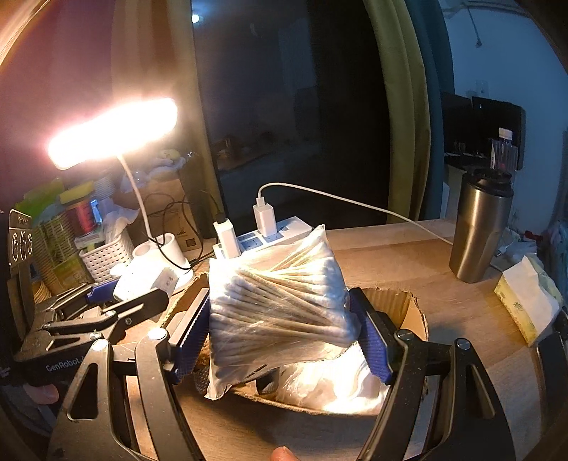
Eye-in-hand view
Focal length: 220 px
more distant of the spot at pixel (x=324, y=175) / the spot at pixel (x=204, y=213) ... the spot at pixel (x=324, y=175)
camera depth of the cardboard box at (x=408, y=309) ... 20 cm
the spot at pixel (x=336, y=109) distance from lens ... 68 cm
the spot at pixel (x=420, y=105) distance to camera ... 62 cm
the spot at pixel (x=342, y=265) observed depth ... 35 cm
